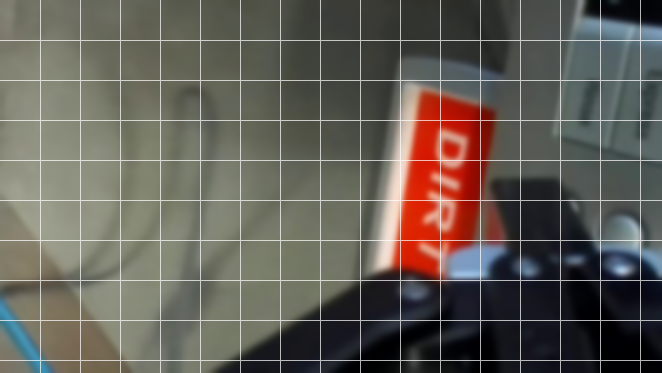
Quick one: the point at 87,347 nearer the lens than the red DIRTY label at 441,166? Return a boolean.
false
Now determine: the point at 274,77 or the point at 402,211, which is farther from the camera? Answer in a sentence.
Comparing the point at 402,211 and the point at 274,77, the more distant object is the point at 274,77.
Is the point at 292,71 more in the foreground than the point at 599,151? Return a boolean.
false
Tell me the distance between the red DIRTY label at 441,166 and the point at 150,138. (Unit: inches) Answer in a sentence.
The red DIRTY label at 441,166 and the point at 150,138 sit about 10.6 inches from each other.
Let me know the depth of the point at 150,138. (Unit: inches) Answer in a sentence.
Along the camera's viewing axis, the point at 150,138 is 19.1 inches out.
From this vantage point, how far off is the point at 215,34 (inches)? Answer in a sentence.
The picture puts the point at 215,34 at a depth of 16.2 inches.
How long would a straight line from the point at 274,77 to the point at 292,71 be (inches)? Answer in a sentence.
The direct distance between the point at 274,77 and the point at 292,71 works out to 0.6 inches.
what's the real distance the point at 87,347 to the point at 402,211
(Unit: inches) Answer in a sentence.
The Euclidean distance from the point at 87,347 to the point at 402,211 measures 15.3 inches.
